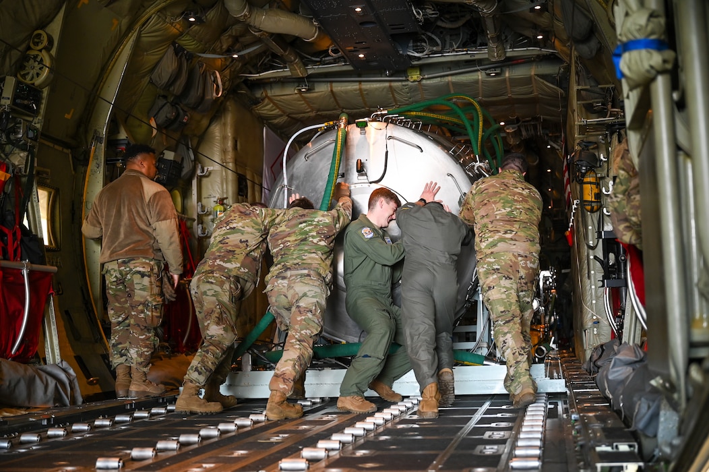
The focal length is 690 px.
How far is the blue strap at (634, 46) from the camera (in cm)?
194.1
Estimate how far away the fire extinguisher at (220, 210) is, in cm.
743.4
